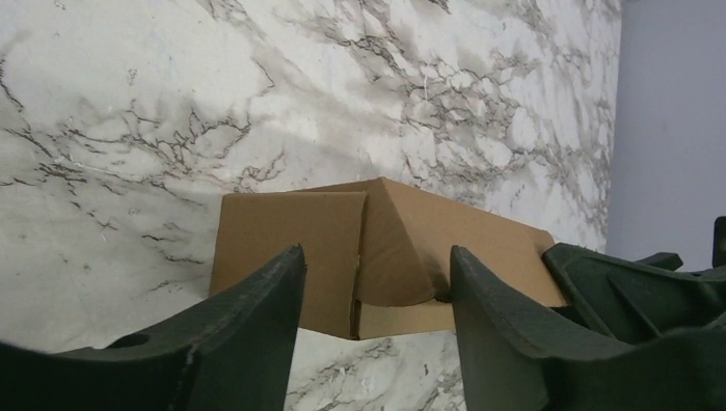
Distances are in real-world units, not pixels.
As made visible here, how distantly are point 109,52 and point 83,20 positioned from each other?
13 millimetres

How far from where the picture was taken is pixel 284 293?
122mm

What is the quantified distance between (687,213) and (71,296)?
82.7 centimetres

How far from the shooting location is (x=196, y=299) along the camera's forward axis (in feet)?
0.69

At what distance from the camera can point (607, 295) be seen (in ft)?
0.80

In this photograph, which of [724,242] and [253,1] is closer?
[253,1]

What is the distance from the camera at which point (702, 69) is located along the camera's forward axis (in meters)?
0.72

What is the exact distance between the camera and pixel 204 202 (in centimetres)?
21.1

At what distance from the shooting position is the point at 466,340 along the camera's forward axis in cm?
11.4

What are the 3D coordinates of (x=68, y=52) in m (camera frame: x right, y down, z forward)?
(-0.107, -0.056, 0.170)

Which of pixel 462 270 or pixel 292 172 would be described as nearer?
pixel 462 270

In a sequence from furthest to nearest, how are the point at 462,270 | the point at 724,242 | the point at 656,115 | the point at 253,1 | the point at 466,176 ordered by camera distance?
the point at 656,115, the point at 466,176, the point at 724,242, the point at 253,1, the point at 462,270

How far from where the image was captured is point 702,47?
726 mm

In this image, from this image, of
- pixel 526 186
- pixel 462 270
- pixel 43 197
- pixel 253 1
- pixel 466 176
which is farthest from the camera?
pixel 526 186

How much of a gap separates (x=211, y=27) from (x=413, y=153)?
165mm

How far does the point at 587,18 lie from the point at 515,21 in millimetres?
269

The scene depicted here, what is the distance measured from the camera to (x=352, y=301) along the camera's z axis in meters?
0.16

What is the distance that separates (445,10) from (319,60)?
15.1cm

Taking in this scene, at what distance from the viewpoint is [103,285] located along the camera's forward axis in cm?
18.2

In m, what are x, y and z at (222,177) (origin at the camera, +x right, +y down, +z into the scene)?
(-0.066, -0.013, 0.217)

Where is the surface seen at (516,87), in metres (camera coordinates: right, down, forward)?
(0.160, -0.123, 0.456)

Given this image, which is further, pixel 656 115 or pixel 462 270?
pixel 656 115

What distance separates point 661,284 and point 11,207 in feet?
0.99
